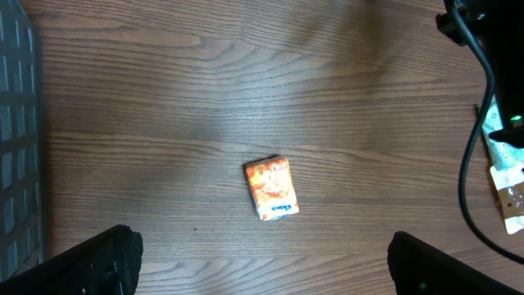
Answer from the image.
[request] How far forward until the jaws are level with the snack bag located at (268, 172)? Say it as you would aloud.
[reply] Eight inches
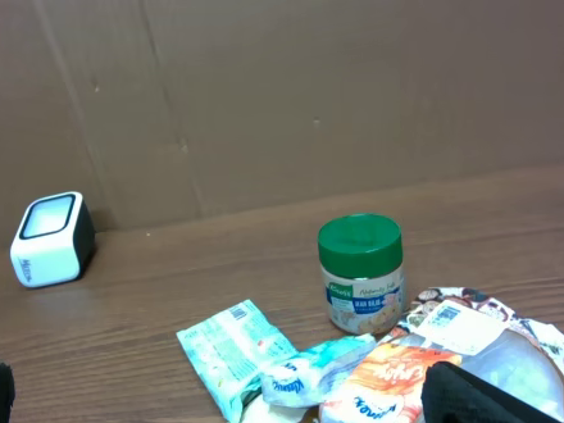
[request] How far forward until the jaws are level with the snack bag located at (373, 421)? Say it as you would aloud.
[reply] Three inches
